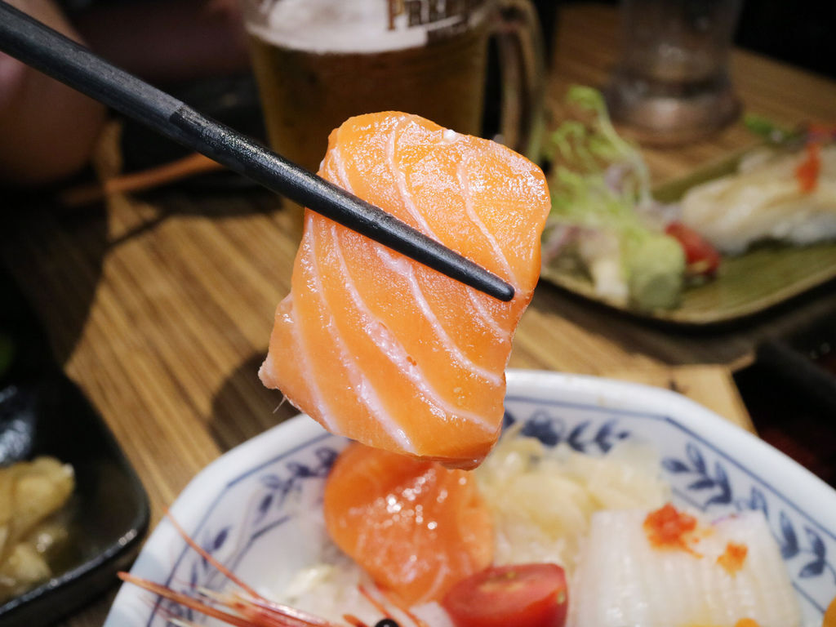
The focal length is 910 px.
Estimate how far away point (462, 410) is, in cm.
15.1
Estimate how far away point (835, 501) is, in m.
0.184
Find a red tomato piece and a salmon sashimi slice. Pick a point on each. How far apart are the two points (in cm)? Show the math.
Red tomato piece: at (695, 249), depth ≈ 31.5 cm
Salmon sashimi slice: at (405, 308), depth ≈ 15.2 cm
Difference in the image plane ≈ 10.0 cm
Depth difference = 31.5 - 15.2 = 16.3 cm
Total distance = √(difference in the image plane² + depth difference²) = √(10.0² + 16.3²) = 19.1 cm
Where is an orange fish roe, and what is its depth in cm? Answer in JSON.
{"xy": [669, 528], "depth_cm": 19.5}
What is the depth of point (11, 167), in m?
0.349
